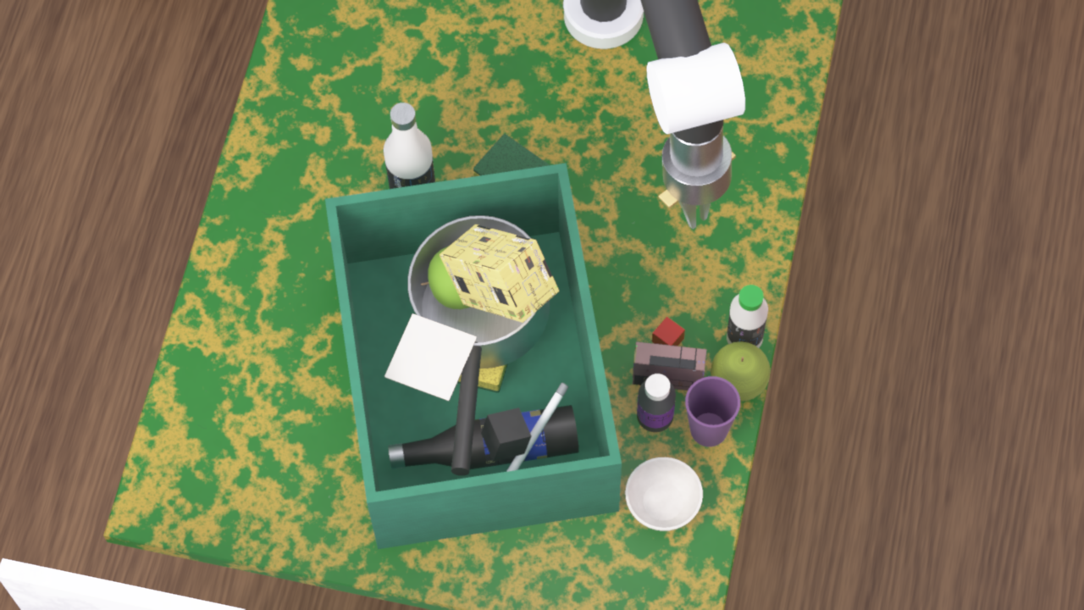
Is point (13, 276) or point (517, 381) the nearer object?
point (517, 381)

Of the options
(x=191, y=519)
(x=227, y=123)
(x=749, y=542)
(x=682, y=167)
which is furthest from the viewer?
(x=227, y=123)

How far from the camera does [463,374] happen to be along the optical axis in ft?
9.491

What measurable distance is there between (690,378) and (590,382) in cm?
13.1

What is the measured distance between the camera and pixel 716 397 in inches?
116.78

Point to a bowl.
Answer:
(664, 494)

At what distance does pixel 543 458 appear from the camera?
298.3cm

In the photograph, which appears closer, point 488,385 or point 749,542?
point 488,385

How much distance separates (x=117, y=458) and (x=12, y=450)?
6.87 inches

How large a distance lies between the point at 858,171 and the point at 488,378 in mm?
1324

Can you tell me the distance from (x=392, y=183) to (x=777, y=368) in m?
1.123

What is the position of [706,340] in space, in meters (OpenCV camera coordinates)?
(0.209, 0.045, 3.048)

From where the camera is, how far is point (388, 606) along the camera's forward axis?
3.820 m

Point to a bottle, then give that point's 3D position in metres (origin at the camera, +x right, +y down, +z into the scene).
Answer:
(407, 151), at (-0.166, -0.191, 2.975)

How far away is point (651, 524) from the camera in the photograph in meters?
2.935

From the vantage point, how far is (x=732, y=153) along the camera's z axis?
2858 mm

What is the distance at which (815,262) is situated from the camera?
4.057 m

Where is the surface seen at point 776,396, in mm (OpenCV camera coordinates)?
(386, 150, 3958)

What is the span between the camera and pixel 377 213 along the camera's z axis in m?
2.981
